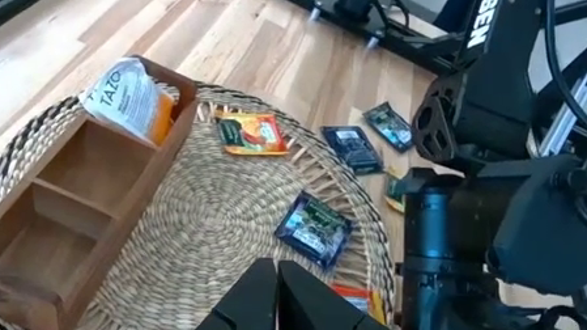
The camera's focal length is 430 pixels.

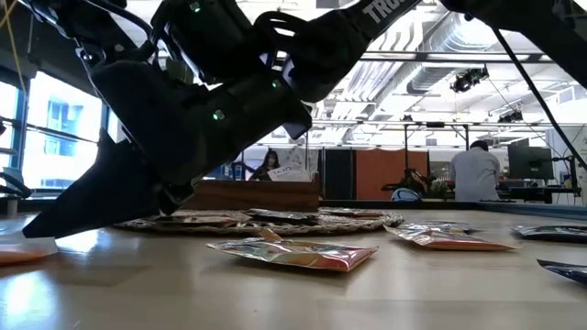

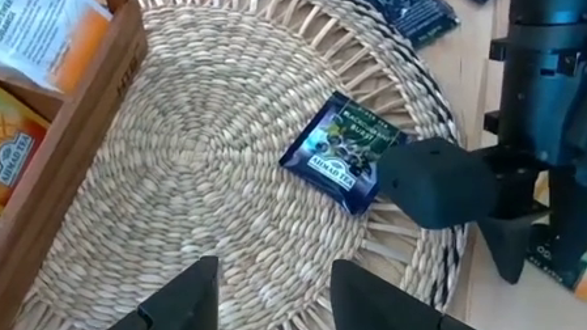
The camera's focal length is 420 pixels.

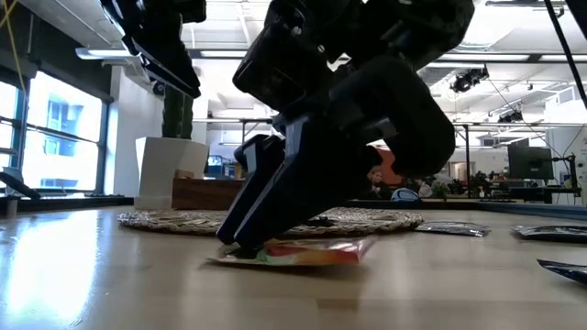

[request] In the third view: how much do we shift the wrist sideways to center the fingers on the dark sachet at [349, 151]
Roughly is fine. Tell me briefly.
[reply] Something like 58 millimeters to the right.
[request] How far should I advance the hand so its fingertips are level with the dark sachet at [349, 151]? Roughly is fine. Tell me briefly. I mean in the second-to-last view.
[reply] Approx. 178 millimeters.
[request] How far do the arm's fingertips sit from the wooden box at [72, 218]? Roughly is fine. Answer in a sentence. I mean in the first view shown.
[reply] The wooden box at [72, 218] is 252 millimeters away.
